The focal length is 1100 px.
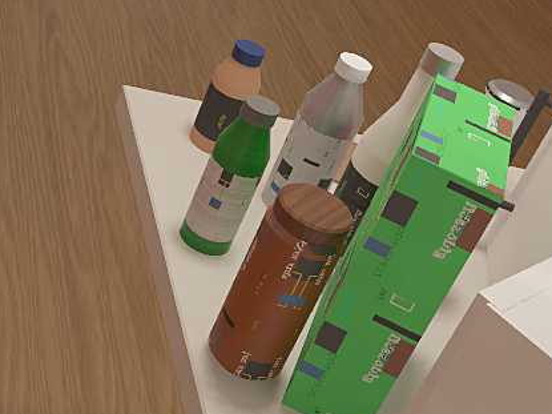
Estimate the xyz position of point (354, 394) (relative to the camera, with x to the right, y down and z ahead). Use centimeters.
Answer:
(5.6, 13.4, 79.8)

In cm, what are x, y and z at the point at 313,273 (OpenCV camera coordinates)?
(2.6, 4.6, 76.7)

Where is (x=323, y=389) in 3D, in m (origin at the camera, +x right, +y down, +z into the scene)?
(0.034, 0.131, 0.803)

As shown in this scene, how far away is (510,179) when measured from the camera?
1287 millimetres

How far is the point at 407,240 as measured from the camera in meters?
0.732

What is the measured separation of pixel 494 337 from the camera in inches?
23.02

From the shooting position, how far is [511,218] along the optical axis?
3.553ft

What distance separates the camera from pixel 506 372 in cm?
58.4

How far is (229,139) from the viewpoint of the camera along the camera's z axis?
88.7cm

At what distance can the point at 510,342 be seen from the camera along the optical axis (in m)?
0.579

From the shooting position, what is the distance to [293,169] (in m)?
1.005

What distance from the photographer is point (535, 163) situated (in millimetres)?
1078
